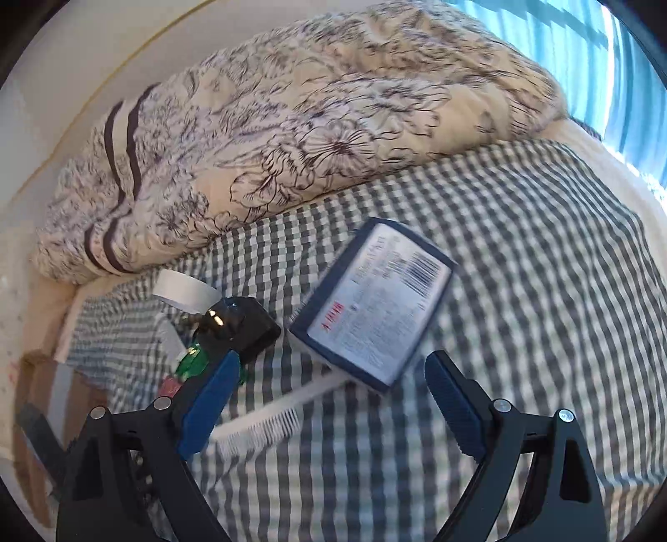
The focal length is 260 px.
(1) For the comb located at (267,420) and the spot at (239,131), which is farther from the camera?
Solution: The spot at (239,131)
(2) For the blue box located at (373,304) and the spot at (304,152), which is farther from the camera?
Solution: The spot at (304,152)
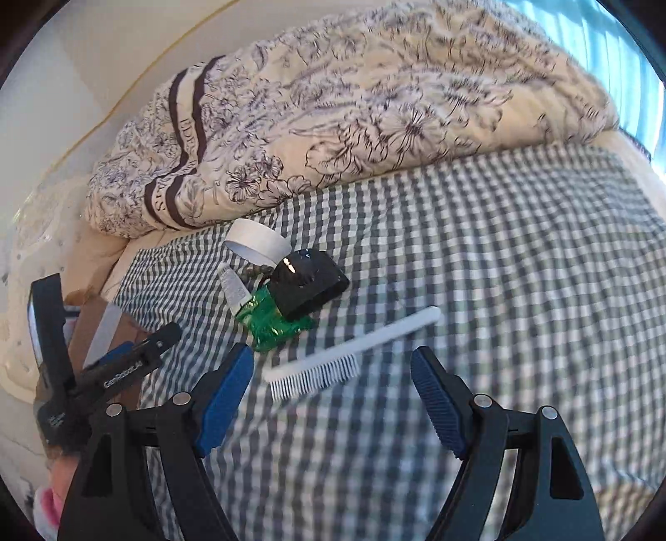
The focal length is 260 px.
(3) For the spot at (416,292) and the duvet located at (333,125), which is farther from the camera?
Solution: The duvet located at (333,125)
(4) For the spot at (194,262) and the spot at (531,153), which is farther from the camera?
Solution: The spot at (194,262)
